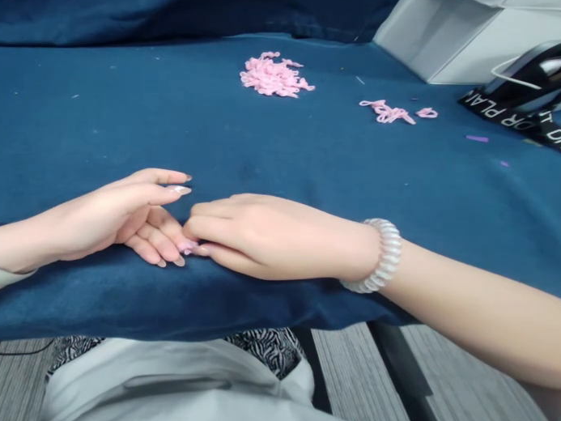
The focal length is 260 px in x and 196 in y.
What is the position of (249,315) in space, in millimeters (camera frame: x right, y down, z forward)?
(-24, 106, 201)

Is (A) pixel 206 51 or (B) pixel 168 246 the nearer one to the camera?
(B) pixel 168 246

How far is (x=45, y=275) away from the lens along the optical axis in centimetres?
15.6

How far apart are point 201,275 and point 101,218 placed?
109 mm

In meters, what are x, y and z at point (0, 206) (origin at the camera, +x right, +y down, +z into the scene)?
(-0.257, -0.004, 0.171)

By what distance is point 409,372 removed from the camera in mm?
371

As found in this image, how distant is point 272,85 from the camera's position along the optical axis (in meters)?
0.41

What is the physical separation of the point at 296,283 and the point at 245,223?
0.294 ft

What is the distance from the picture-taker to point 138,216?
17.7 centimetres

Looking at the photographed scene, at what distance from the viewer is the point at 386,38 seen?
2.027ft

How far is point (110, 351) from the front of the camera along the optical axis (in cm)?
26.5

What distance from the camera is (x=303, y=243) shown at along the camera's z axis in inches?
6.95

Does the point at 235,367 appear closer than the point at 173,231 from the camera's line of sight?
No

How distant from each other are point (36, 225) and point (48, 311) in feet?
0.32

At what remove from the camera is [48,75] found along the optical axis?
0.962 feet

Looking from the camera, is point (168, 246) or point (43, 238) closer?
point (43, 238)

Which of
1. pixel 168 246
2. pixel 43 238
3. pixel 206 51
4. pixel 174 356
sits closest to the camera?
pixel 43 238

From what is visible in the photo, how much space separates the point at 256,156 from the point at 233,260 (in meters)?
0.19

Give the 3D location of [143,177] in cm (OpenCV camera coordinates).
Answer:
(-10.3, -3.4, 17.6)

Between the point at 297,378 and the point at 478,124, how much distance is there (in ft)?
1.74

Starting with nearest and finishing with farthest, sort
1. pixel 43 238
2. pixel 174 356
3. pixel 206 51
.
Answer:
pixel 43 238 → pixel 174 356 → pixel 206 51

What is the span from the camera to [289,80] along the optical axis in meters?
0.44

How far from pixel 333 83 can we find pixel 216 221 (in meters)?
0.44
